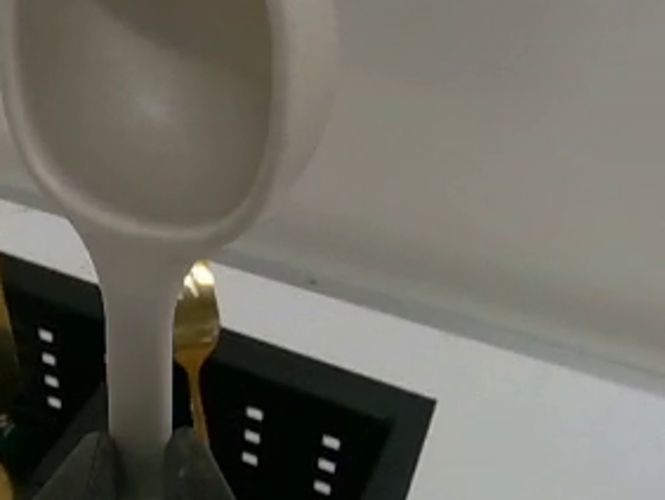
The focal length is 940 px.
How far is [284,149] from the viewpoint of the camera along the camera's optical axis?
118 millimetres

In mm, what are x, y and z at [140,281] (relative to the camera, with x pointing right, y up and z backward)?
(-27, -4, -129)

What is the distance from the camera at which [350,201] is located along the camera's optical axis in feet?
1.78

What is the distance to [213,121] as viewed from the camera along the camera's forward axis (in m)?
0.12

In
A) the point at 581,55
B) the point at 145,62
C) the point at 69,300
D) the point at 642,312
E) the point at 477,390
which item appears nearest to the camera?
the point at 145,62

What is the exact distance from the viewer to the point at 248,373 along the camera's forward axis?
312mm

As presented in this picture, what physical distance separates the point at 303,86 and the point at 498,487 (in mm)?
364

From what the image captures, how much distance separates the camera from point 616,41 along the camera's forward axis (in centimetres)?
44.8

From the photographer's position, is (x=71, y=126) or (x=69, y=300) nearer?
(x=71, y=126)

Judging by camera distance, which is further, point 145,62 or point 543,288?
point 543,288

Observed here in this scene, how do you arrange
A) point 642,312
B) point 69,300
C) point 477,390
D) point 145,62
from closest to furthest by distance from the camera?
1. point 145,62
2. point 69,300
3. point 477,390
4. point 642,312

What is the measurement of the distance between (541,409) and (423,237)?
0.12m

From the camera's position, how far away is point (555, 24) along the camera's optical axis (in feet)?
1.48

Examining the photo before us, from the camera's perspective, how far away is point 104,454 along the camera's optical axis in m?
0.12

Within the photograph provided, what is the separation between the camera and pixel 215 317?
31.1cm

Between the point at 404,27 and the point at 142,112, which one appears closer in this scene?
the point at 142,112

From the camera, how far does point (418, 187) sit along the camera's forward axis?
0.53 m

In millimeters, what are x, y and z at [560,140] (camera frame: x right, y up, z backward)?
(109, 52, -484)

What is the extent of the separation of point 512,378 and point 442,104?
14.6 centimetres

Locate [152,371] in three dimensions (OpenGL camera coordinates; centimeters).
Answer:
(-2.6, -1.8, -13.3)

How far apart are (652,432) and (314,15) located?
41.9 centimetres

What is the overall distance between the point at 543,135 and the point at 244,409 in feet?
0.78

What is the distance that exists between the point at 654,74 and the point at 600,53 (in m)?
0.03
